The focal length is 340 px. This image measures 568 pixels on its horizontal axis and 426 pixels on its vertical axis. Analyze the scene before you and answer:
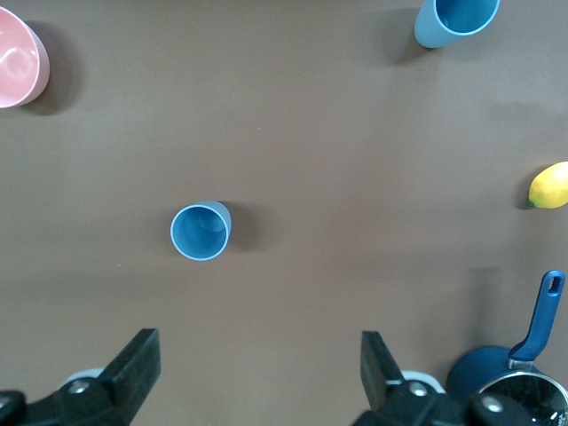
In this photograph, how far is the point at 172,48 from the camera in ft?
1.701

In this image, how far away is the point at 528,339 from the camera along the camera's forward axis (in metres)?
0.509

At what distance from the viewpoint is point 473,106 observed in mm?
528

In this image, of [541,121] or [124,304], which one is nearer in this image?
[541,121]

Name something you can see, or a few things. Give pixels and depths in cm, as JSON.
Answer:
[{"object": "pink bowl", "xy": [17, 64], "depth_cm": 51.7}]

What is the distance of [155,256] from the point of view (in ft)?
1.916

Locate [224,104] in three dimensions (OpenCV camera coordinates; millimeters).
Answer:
(-95, -171, 533)

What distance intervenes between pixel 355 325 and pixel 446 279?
6.91 inches

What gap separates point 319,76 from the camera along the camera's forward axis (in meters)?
0.523

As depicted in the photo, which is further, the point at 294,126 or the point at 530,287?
the point at 530,287

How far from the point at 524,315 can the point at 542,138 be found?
0.992ft

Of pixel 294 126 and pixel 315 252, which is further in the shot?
pixel 315 252

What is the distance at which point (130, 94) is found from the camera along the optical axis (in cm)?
53.2

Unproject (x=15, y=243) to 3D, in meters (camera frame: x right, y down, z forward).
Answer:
(-0.464, 0.050, 0.583)

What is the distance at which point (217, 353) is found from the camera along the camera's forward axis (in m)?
0.618

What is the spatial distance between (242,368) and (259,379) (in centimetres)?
3.7

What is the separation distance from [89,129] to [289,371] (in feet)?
1.759

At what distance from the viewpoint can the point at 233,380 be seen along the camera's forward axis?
628 mm
